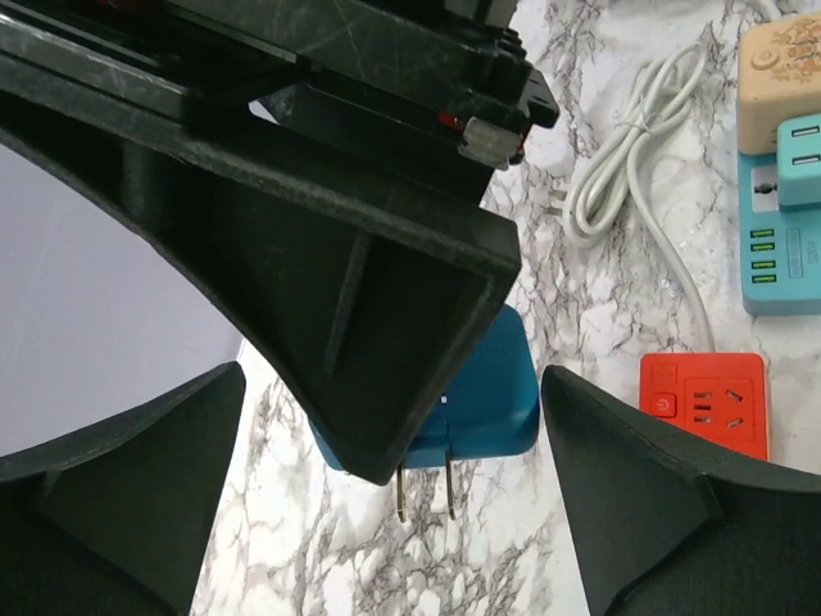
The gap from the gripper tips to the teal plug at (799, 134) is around 29.2 centimeters.
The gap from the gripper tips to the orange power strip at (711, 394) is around 19.8 centimeters.
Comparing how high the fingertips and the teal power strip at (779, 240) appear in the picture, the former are lower.
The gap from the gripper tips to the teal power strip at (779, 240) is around 29.7 centimeters.
